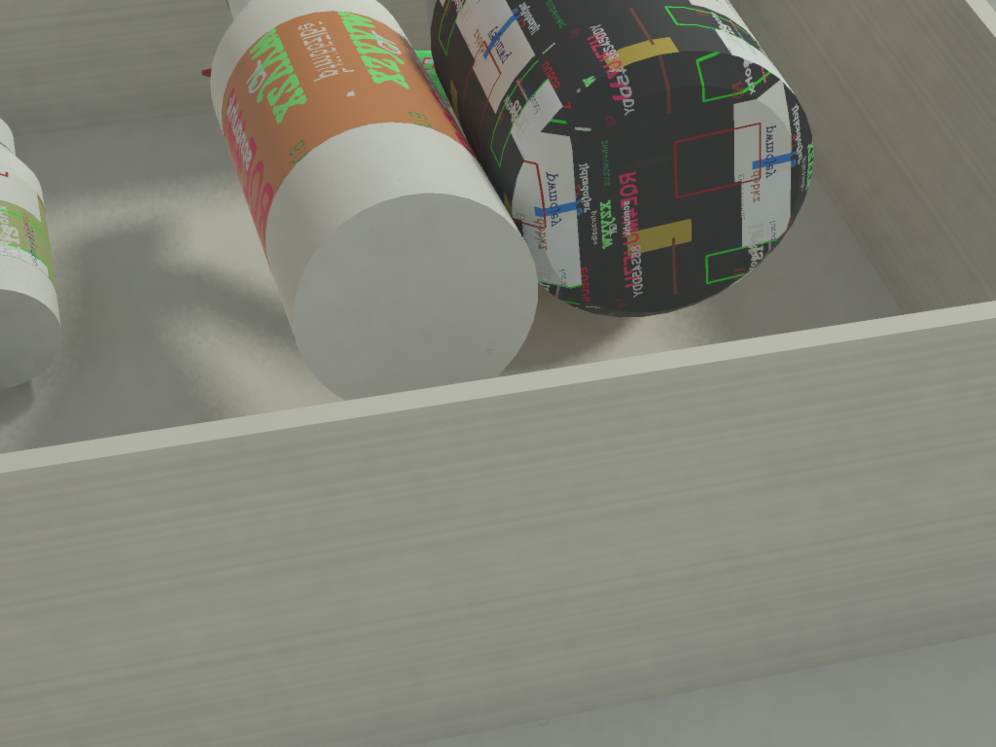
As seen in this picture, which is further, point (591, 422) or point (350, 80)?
point (350, 80)

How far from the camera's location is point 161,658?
49.9 centimetres

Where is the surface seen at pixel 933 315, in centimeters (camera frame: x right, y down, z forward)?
(10.4, -1.4, 49.7)

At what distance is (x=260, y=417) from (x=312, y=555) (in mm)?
43

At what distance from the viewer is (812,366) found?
492mm

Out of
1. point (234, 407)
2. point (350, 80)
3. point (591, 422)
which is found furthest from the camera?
point (234, 407)

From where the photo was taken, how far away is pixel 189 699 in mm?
511

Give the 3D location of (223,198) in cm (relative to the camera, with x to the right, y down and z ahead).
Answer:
(-9.5, -6.0, 71.6)

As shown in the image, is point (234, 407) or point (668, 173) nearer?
point (668, 173)

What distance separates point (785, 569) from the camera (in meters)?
0.539

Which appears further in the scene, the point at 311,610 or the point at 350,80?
the point at 350,80

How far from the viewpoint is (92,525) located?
1.522 feet

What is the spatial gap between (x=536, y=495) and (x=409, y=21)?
0.989 ft

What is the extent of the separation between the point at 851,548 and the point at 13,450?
9.84 inches

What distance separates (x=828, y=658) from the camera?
570 mm

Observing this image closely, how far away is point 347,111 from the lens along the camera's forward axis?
52.1cm

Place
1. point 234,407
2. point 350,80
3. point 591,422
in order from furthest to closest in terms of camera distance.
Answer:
point 234,407, point 350,80, point 591,422

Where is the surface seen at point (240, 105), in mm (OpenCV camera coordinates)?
(-69, -72, 562)

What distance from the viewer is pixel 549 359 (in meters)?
0.659

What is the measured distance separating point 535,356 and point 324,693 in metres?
0.170

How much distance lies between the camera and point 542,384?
0.474 metres

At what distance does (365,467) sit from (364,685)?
0.076 m

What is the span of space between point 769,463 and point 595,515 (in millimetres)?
45
